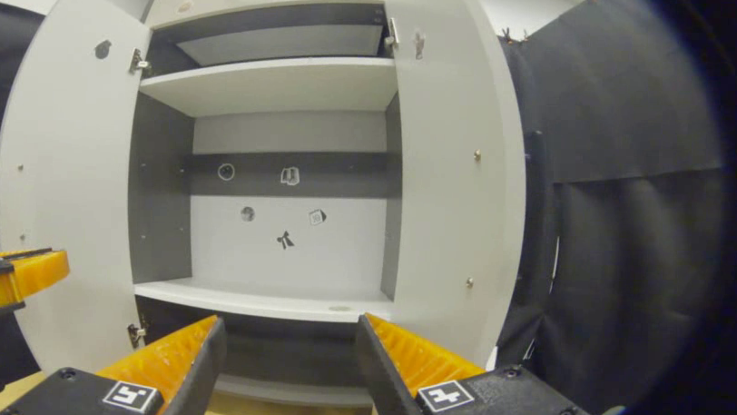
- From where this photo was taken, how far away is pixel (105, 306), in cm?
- approx. 29.8cm
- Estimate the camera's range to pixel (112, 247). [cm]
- approx. 33.2cm
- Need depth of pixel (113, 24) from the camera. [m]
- approx. 0.241m
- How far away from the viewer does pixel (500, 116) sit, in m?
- approx. 0.154m
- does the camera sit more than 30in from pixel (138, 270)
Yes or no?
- no
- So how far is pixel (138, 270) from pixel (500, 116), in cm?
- approx. 60.8cm
